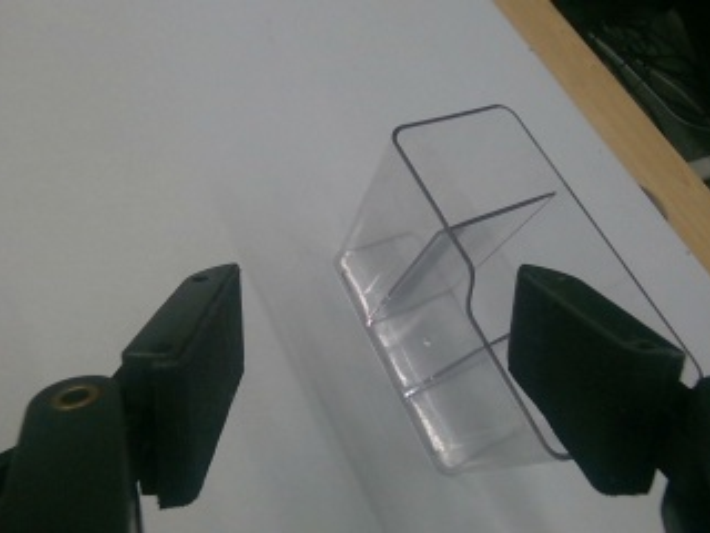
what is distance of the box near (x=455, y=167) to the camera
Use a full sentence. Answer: Measured from the camera, the box near (x=455, y=167) is 21.3 cm away.
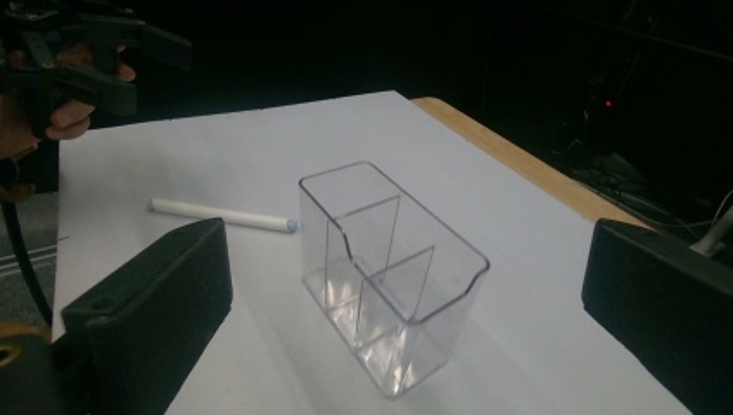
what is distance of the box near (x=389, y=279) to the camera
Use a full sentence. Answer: Measured from the camera, the box near (x=389, y=279) is 25.3 cm away.
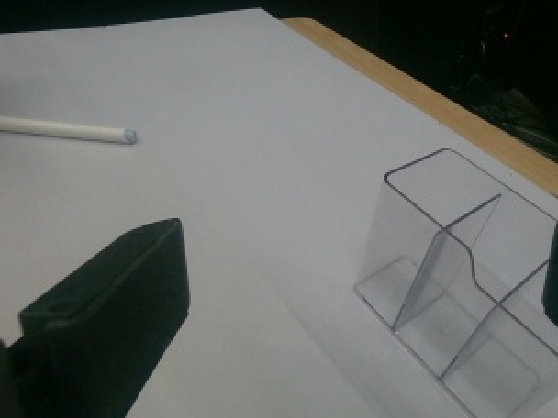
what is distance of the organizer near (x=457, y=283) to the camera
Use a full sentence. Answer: Measured from the camera, the organizer near (x=457, y=283) is 18.8 cm away.
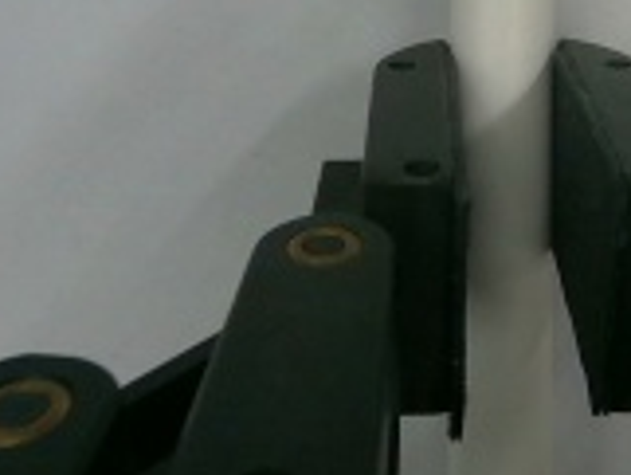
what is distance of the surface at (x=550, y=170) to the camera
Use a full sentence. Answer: Measured from the camera, the surface at (x=550, y=170) is 9.6 cm away.
